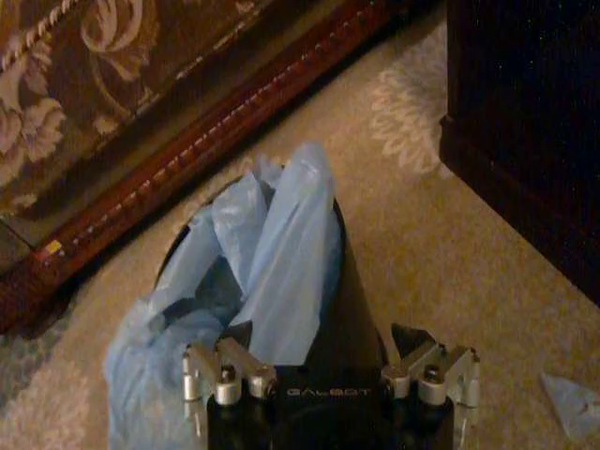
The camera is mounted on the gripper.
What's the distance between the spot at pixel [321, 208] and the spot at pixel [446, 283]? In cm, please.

32.2 cm.

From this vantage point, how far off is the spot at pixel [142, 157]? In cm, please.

71.7 cm.

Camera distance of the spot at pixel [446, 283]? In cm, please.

48.6 cm.

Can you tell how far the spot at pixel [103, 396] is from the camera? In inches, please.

25.4 in.

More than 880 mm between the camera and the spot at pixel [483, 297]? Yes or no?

No.

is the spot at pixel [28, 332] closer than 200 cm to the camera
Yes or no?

Yes.

